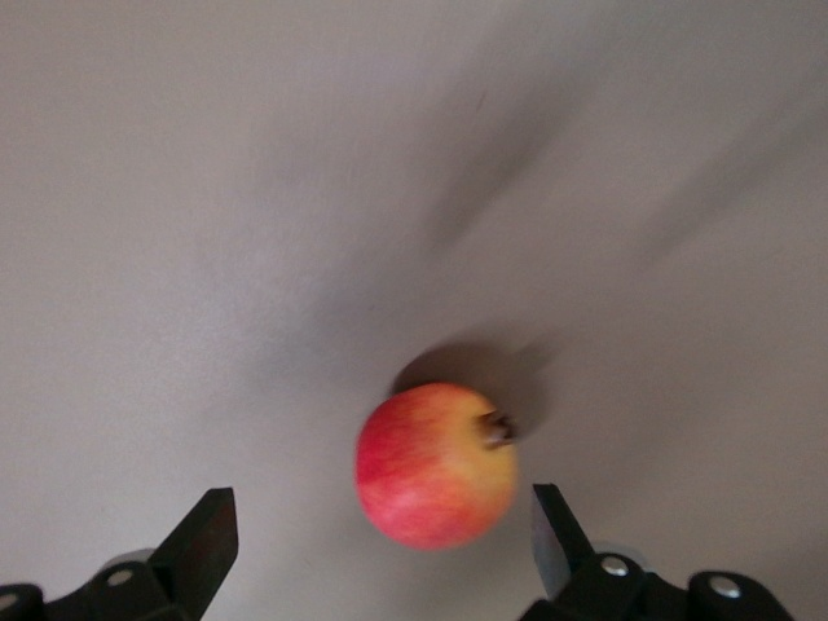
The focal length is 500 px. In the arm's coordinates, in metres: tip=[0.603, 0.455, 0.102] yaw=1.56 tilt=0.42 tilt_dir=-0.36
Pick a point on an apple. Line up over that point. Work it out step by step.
Apple: at (435, 462)
Spot straight below the gripper: (422, 334)
Gap right in the picture ≈ 0.012 m
Gap up in the picture ≈ -0.031 m
Picture right, in the arm's axes = (cos(yaw), sin(yaw)) = (cos(1.56), sin(1.56)) = (0.011, 1.000)
Picture up, in the arm's axes = (-sin(yaw), cos(yaw)) = (-1.000, 0.011)
Move = gap right · picture right + gap up · picture up = 0.012 · (0.011, 1.000) + (-0.031) · (-1.000, 0.011) = (0.031, 0.012) m
Target = tip + move = (0.603, 0.455) + (0.031, 0.012) = (0.634, 0.467) m
Distance to move = √(0.031² + 0.012²) = 0.033 m
Already lined up (within 0.02 m)? 0.033 ≥ 0.02, so no
